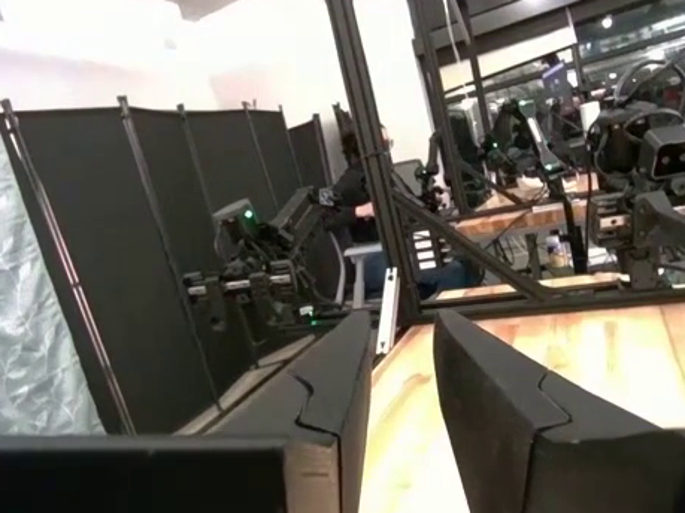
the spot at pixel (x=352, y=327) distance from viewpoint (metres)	0.10
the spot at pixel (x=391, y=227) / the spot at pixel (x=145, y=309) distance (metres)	2.02
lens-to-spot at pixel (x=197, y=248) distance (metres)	2.84
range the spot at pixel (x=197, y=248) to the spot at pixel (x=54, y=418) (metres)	1.12
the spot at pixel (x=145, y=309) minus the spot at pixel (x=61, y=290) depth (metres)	0.35
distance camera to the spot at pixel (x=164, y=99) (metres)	3.89
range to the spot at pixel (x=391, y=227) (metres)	0.79
